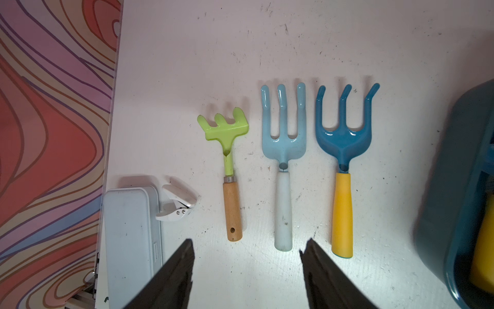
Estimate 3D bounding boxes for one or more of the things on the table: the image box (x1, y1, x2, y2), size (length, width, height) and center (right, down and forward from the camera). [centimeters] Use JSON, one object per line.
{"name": "blue fork yellow handle", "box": [315, 83, 380, 258], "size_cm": [21.3, 7.4, 2.1], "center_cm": [12.5, 1.5, 23.4]}
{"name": "light blue garden fork", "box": [261, 83, 306, 251], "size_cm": [21.5, 6.3, 2.4], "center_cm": [5.5, 1.3, 24.7]}
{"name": "white clip", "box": [155, 184, 197, 222], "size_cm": [5.5, 5.0, 2.6], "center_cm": [-11.0, 7.5, 28.1]}

